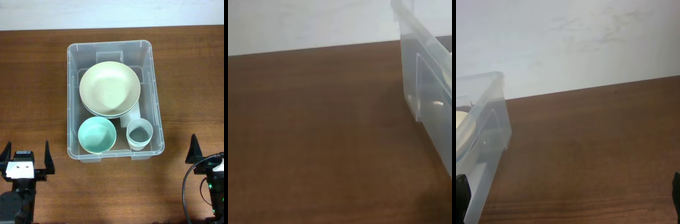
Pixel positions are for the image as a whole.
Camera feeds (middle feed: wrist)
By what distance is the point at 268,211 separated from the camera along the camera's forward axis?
308 mm

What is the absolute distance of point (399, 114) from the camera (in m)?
0.42

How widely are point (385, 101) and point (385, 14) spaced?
0.22 meters

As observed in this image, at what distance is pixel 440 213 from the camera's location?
11.71 inches

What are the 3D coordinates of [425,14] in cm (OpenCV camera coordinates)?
(10.9, -12.5, 40.6)

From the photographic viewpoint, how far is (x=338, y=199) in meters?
0.32

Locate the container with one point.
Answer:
[442,107]

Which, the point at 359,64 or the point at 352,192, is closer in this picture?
the point at 352,192

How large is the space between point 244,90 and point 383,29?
0.957ft

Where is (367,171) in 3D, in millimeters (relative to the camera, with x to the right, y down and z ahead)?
(29, 62, 344)

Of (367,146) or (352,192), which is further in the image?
(367,146)

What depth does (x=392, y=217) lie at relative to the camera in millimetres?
296

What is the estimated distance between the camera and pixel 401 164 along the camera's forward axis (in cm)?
34.8

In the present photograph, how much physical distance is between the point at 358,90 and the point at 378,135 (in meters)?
0.11

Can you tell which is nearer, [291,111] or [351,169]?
[351,169]

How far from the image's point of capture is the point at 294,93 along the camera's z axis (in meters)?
0.48

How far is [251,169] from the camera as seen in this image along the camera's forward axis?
35.5 centimetres

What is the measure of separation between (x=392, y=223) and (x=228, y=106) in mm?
294
